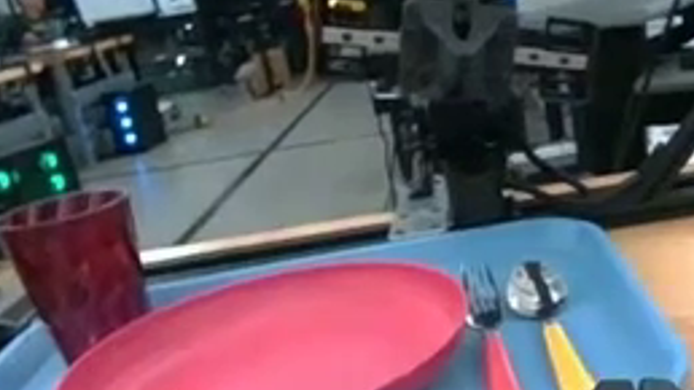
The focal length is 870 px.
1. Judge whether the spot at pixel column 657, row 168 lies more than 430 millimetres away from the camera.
Yes.
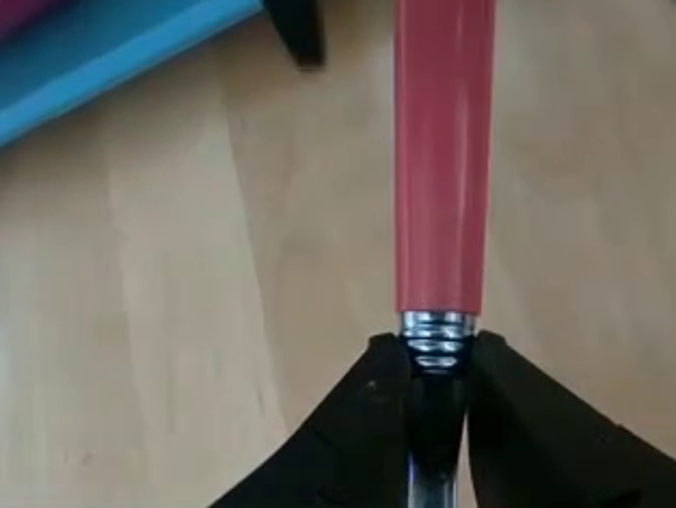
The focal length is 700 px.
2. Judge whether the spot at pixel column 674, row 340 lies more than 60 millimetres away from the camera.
Yes.
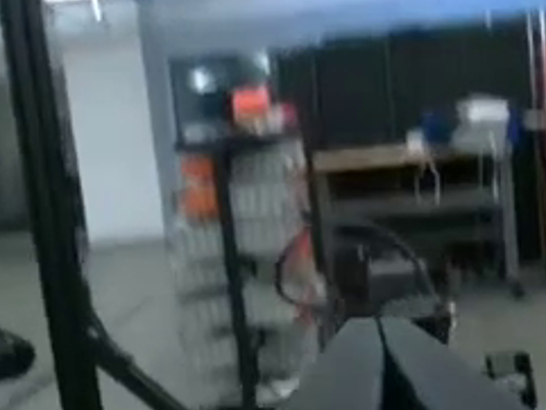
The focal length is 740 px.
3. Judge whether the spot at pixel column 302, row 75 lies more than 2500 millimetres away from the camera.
Yes.
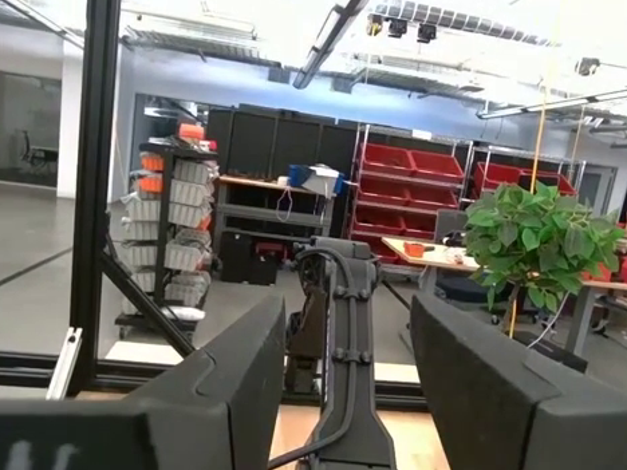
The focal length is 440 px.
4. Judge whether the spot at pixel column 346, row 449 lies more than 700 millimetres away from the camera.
No.
